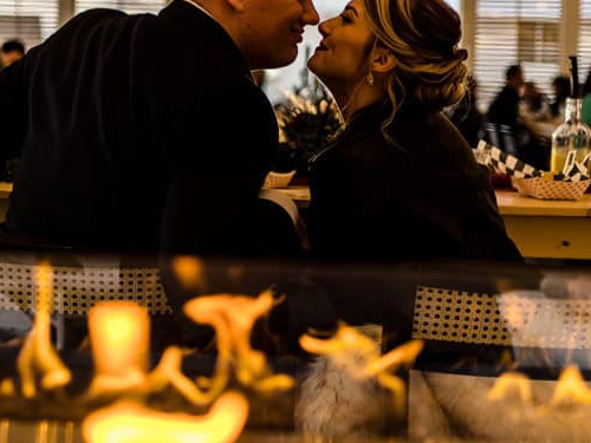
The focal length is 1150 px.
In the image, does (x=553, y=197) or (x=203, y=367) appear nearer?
(x=203, y=367)

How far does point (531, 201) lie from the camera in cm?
289

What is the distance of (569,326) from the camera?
115 cm

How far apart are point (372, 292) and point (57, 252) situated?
0.38 meters

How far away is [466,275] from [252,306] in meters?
0.26

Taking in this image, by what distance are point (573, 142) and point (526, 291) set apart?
2.13 m

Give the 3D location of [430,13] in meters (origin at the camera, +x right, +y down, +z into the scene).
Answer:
(0.25, -0.38, 2.09)

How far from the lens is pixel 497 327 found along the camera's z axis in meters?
1.21

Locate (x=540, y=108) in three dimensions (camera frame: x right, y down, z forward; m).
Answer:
(2.81, -1.30, 13.17)

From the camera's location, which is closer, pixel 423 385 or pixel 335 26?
pixel 423 385

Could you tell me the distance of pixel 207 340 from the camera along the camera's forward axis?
1052 mm

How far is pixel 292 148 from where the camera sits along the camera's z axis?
3.19m

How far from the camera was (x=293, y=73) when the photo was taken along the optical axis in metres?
16.6

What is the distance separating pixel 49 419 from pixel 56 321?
18cm

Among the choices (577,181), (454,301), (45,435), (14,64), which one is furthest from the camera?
(577,181)

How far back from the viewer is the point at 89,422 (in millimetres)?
1025

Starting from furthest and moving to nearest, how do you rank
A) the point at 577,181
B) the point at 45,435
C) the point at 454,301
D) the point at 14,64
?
1. the point at 577,181
2. the point at 14,64
3. the point at 454,301
4. the point at 45,435

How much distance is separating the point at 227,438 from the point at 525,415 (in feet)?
1.05

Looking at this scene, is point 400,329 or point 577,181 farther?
point 577,181

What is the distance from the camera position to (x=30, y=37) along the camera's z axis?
17.6 m

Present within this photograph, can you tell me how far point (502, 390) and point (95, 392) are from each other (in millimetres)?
430

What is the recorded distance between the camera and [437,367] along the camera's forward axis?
4.18 feet

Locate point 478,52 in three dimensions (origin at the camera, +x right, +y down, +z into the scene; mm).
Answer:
(2778, -2572, 17424)
